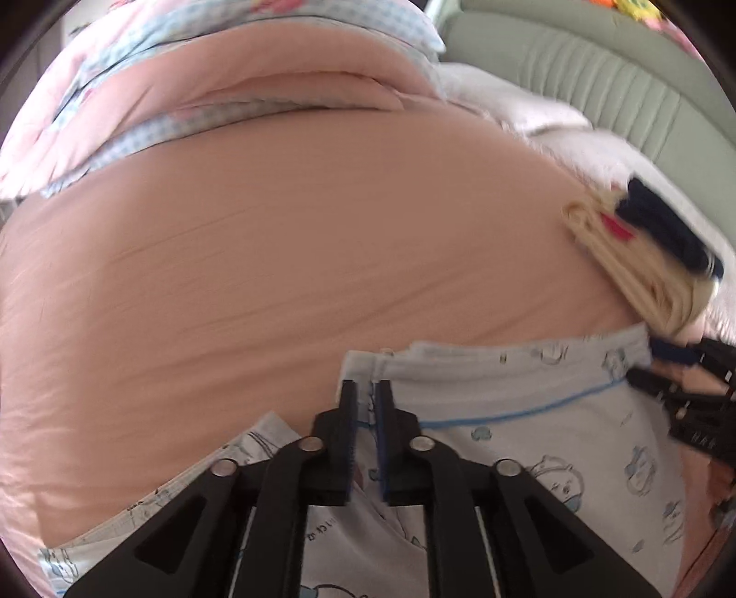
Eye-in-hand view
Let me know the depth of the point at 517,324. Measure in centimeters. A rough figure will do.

16

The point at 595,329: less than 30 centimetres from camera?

Yes.

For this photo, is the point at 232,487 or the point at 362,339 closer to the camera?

point at 232,487

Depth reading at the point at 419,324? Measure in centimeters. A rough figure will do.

16

